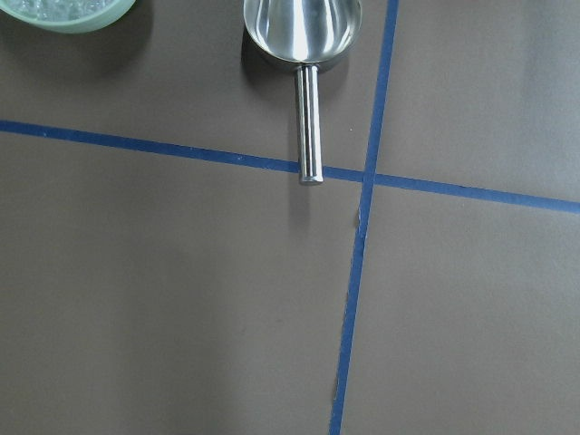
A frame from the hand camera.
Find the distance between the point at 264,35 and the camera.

34.9 centimeters

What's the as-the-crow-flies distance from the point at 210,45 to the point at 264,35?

5.3 centimeters

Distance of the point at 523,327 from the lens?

38.4 centimeters

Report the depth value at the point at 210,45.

37.1 centimeters

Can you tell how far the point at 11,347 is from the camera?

35.7 centimeters

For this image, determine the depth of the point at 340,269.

37.5 centimeters

